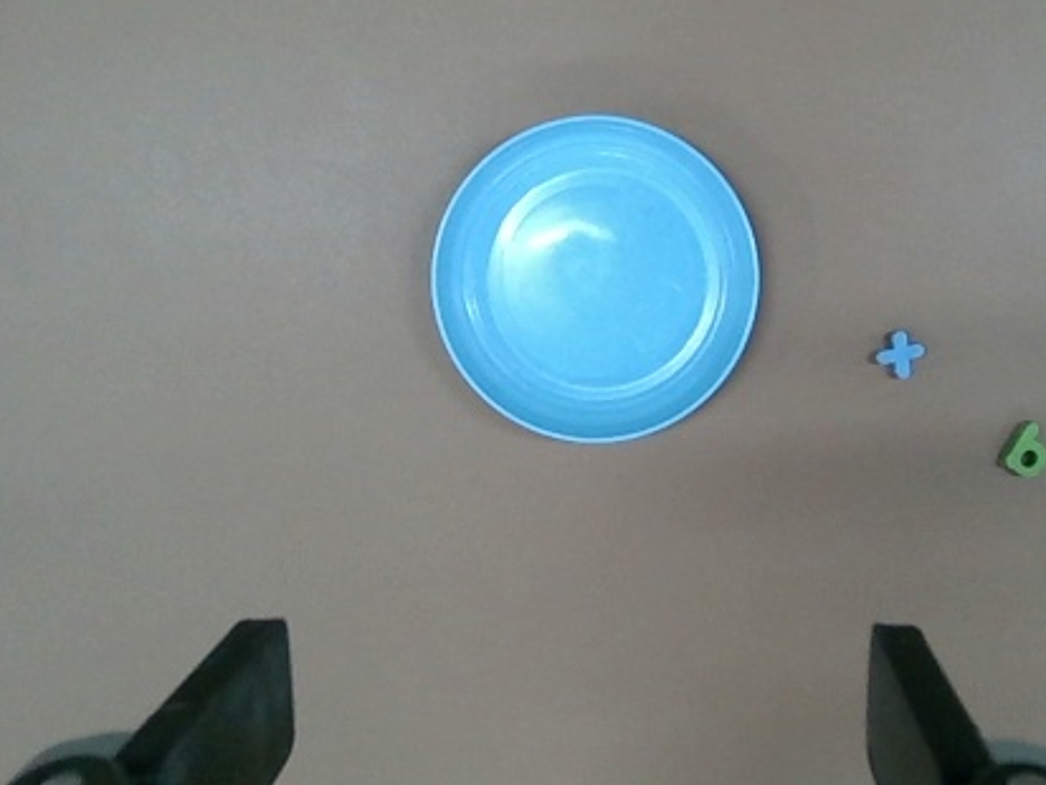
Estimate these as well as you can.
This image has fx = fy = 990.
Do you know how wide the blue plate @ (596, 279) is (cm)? 19.8
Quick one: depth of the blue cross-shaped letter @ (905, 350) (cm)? 62.5
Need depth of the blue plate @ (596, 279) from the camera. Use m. 0.618
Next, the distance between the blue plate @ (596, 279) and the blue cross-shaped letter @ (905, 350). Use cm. 20.1
